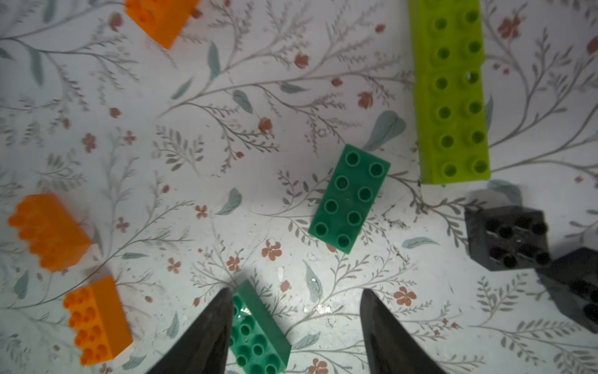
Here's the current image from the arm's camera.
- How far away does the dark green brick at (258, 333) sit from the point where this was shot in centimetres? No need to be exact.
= 16
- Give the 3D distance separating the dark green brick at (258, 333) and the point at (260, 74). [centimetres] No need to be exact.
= 19
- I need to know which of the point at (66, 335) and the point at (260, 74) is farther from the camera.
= point at (66, 335)
